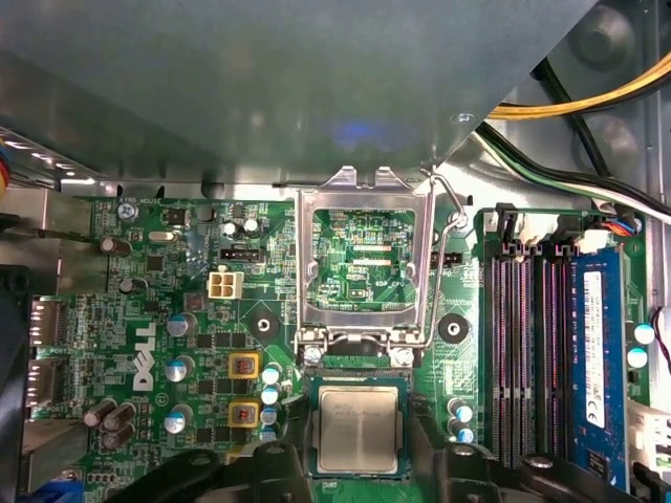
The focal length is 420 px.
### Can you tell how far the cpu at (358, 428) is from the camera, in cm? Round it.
16 centimeters

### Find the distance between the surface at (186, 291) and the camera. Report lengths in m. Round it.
0.16 meters

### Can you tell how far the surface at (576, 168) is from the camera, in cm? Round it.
18 centimeters

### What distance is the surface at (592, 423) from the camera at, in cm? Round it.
15 centimeters

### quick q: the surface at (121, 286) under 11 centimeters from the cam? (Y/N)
N

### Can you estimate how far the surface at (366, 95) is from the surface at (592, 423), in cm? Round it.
14 centimeters

